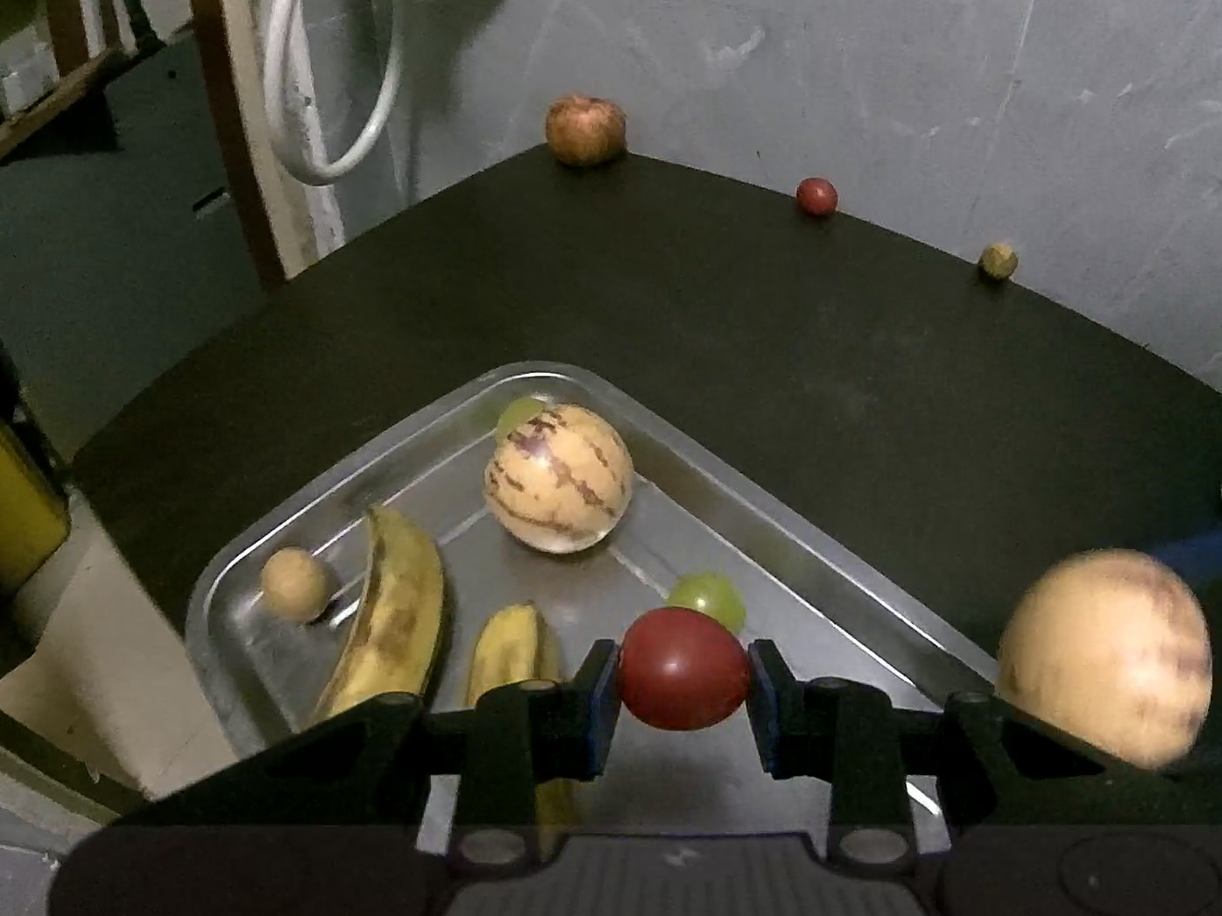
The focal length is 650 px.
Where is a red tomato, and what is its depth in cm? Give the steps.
Position in the image: (681, 666)
Endpoints: (676, 731), (693, 610)
Size in the image = √((693 − 676)² + (731 − 610)²) = 122 px
Actual size ≈ 2.8 cm
Distance = focal length × actual size / size in the image = 650 × 2.8 / 122 = 14.9 cm
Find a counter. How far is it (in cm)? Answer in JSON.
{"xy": [852, 349], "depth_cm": 34.5}
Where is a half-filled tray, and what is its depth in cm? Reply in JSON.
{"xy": [765, 524], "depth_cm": 24.4}
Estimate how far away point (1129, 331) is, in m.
0.399
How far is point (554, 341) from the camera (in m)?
0.332
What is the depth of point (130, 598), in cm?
97.0
